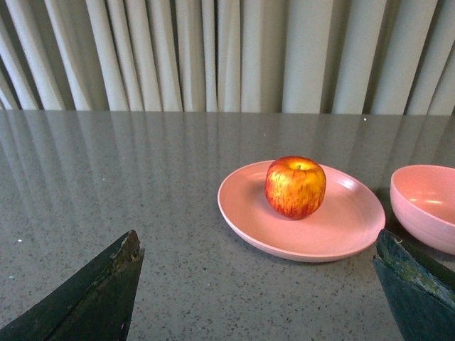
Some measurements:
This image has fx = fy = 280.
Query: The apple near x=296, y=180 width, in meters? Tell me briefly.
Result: Width-wise, the apple near x=296, y=180 comes in at 0.068 meters.
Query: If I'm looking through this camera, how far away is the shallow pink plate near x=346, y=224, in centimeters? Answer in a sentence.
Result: The shallow pink plate near x=346, y=224 sits 33.3 centimeters from the camera.
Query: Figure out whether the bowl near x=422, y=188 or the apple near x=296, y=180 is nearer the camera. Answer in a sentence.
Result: Comparing the apple near x=296, y=180 and the bowl near x=422, y=188, the smaller distance from the camera belongs to the apple.
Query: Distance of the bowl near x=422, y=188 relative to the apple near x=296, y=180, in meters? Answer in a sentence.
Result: The bowl near x=422, y=188 lies at a distance from the apple near x=296, y=180 of about 0.183 meters.
